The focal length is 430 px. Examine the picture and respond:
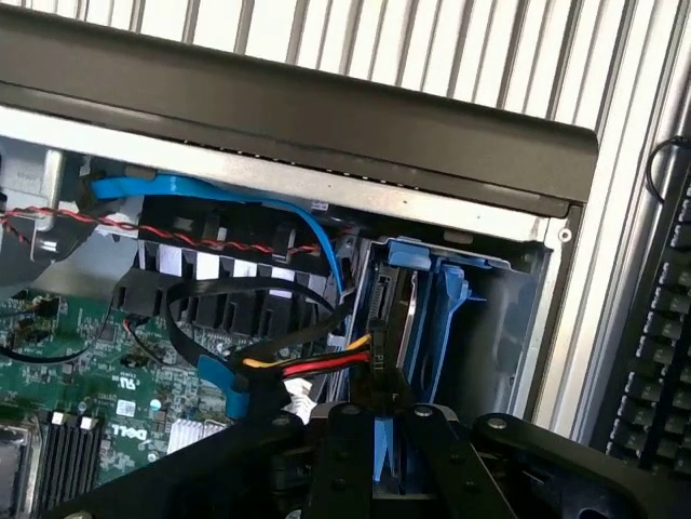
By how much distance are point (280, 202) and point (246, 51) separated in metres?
0.19

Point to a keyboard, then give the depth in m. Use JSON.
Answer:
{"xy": [659, 358], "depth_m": 0.306}

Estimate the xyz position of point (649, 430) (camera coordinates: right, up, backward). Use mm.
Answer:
(227, -124, -314)

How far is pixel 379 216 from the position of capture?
0.18m

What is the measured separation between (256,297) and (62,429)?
0.21 metres

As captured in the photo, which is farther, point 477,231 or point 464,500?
point 477,231

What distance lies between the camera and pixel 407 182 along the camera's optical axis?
0.16 meters

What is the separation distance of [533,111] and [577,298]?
15.3cm

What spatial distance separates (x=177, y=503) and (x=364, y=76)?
0.32 meters

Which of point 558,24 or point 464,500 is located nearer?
point 464,500

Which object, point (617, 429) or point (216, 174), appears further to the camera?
point (617, 429)

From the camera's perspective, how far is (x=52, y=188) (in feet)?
0.53

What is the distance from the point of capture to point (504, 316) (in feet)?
0.67

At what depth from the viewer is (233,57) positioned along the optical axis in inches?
6.17

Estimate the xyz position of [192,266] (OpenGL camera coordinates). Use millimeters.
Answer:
(-84, -1, -234)

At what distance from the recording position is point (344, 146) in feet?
0.51

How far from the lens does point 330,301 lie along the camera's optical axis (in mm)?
234

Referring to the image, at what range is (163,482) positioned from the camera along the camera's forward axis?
75 millimetres

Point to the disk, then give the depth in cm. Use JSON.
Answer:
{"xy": [391, 316], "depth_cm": 17.9}
